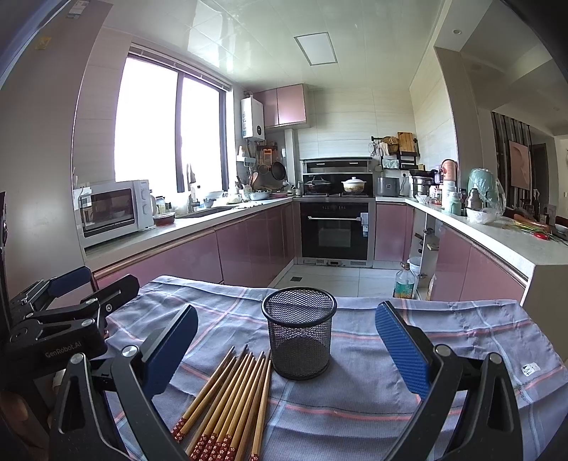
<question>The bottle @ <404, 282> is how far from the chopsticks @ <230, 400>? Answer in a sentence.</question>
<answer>That's roughly 1.67 m.</answer>
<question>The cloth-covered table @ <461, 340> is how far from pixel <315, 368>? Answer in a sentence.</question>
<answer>That's roughly 0.25 m.</answer>
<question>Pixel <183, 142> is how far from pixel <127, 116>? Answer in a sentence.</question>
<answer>That's roughly 0.68 m.</answer>
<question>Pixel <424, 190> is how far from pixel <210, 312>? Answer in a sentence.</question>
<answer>That's roughly 1.98 m.</answer>
